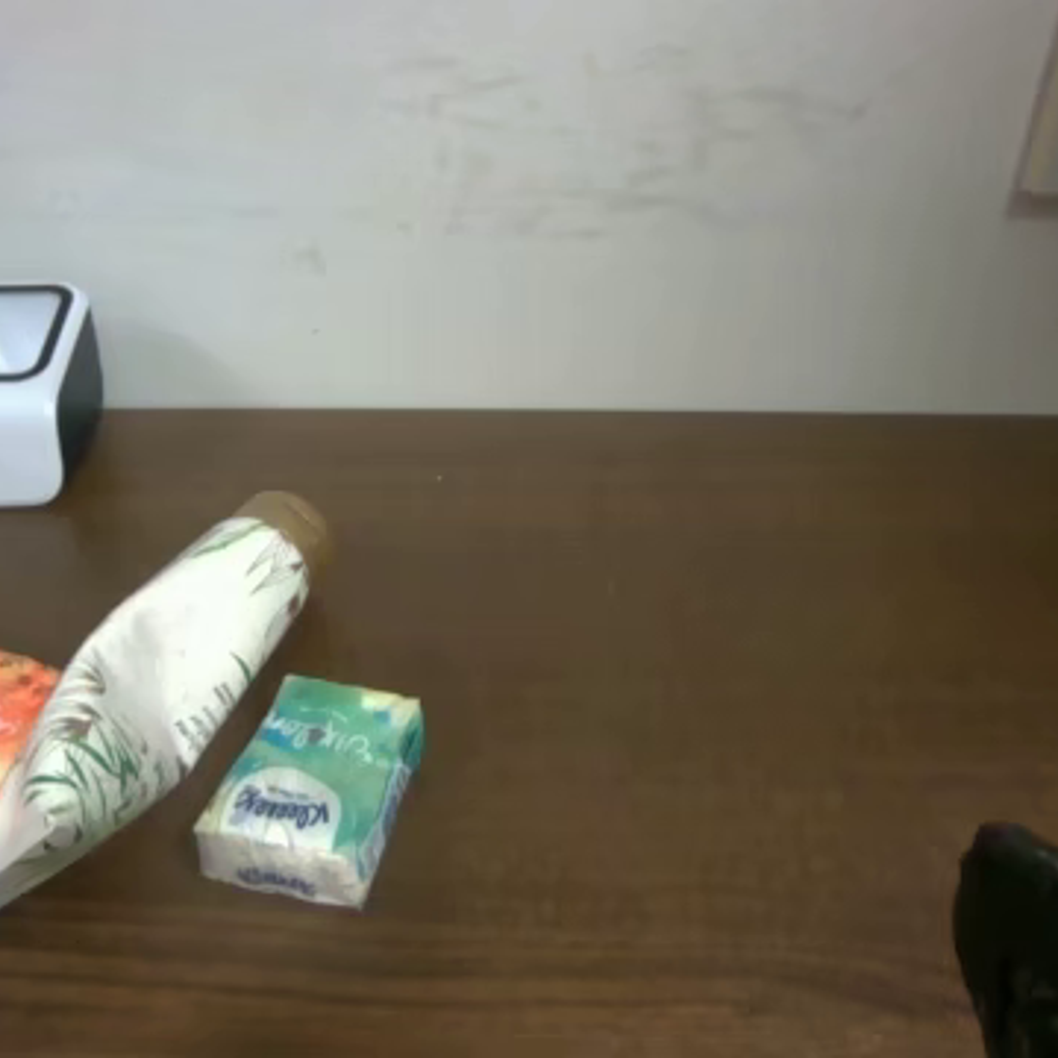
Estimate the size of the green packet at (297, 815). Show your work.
True size ~ 7.2 cm
Edge pixels: (269, 890), (348, 684)
Size in the image = sqrt((348 - 269)**2 + (890 - 684)**2) = 221 px
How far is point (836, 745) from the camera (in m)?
0.356
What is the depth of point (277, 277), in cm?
59.1
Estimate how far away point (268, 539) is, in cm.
39.6
